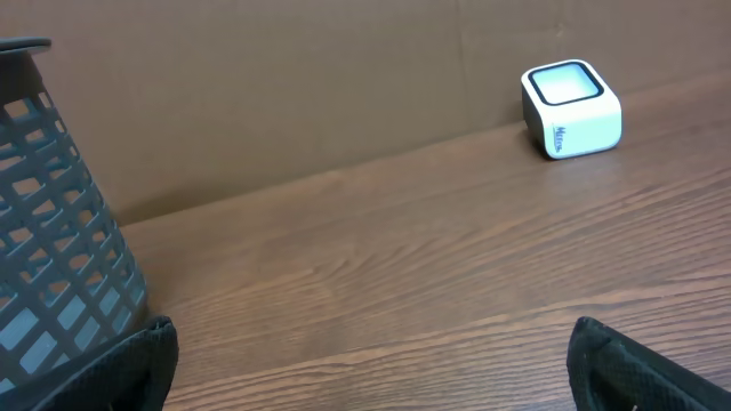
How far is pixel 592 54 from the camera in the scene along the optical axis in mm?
555

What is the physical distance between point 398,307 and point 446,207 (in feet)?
0.528

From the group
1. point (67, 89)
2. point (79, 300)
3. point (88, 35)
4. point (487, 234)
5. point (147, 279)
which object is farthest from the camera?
point (67, 89)

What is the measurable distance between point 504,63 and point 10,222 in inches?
23.23

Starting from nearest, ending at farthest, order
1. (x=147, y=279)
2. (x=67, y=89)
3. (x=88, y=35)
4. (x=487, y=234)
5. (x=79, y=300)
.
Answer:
(x=79, y=300), (x=487, y=234), (x=147, y=279), (x=88, y=35), (x=67, y=89)

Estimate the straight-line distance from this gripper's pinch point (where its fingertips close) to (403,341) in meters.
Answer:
0.213

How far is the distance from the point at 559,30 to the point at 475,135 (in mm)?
188

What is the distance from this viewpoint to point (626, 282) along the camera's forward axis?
0.288 meters

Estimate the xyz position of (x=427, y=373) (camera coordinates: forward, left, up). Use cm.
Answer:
(26.5, -4.3, -12.0)

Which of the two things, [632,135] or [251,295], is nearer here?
[251,295]

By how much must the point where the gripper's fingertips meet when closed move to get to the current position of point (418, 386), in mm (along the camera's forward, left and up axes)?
(163, -36, -92)

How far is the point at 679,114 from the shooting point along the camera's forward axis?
19.36 inches

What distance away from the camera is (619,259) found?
30.9 centimetres

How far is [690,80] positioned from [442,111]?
0.386 meters

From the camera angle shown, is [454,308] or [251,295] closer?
[454,308]

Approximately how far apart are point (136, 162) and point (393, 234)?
47.3cm

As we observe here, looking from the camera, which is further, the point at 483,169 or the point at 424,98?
the point at 424,98

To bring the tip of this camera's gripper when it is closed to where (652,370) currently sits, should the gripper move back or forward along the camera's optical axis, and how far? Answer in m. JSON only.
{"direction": "back", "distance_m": 0.029}

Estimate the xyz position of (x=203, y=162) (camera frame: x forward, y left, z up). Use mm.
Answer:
(622, 276, 74)

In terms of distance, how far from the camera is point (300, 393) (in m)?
0.277

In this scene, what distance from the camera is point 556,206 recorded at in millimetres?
391

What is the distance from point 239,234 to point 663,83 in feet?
2.263

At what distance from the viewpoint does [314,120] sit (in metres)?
0.592

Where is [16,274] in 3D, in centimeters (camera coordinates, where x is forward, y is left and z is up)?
(24.3, 23.3, -4.5)

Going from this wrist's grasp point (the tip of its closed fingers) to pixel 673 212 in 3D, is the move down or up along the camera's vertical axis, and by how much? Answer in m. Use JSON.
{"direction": "up", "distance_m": 0.028}

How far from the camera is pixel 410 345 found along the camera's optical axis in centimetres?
28.9

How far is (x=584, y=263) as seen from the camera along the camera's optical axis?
0.316 meters
